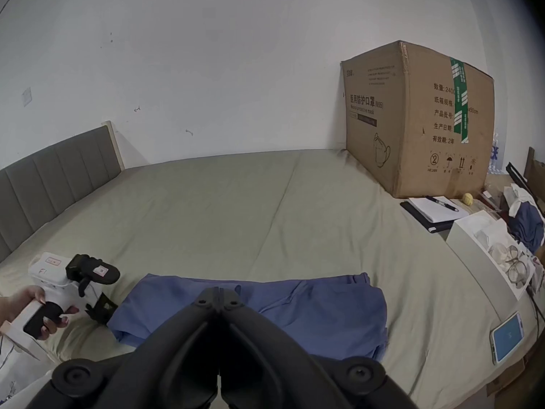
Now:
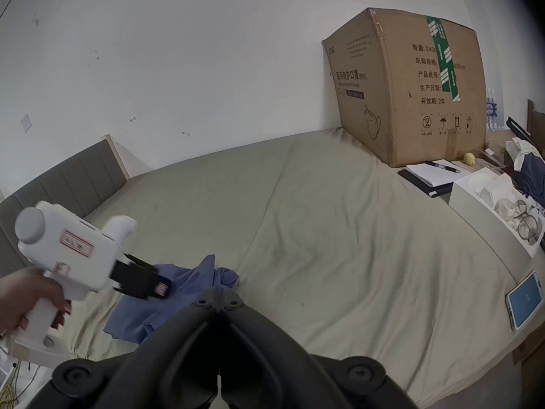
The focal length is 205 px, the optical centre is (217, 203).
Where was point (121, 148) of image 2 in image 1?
[120, 136]
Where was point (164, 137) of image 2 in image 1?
[167, 132]
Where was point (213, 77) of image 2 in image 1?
[227, 79]
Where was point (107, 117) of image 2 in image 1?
[110, 103]
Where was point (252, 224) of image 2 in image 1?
[256, 237]
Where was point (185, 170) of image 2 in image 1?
[184, 170]
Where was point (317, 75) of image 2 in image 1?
[330, 94]
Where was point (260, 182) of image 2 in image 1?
[264, 195]
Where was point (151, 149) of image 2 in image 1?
[151, 143]
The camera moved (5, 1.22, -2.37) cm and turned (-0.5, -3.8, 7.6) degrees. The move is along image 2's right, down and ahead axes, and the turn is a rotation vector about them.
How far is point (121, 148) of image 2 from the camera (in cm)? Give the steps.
Same point in image 1: (120, 136)
Lens distortion: too large to triangulate
Estimated depth ~ 141.1 cm
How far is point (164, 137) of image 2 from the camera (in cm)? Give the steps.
Same point in image 1: (167, 132)
Lens distortion: small
With the camera's turn undone = (167, 132) rotated by (0.5, 3.8, -7.6) degrees = (172, 137)
Shift in x = 172 - 164 = 8 px, too small to triangulate
Estimated depth ~ 130.0 cm
